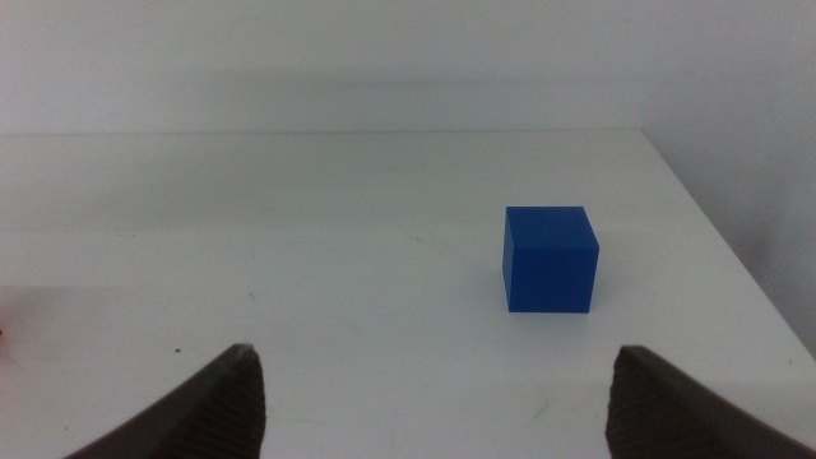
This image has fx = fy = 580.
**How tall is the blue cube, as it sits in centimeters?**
5.3 centimeters

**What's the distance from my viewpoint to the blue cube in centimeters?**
34.8 centimeters

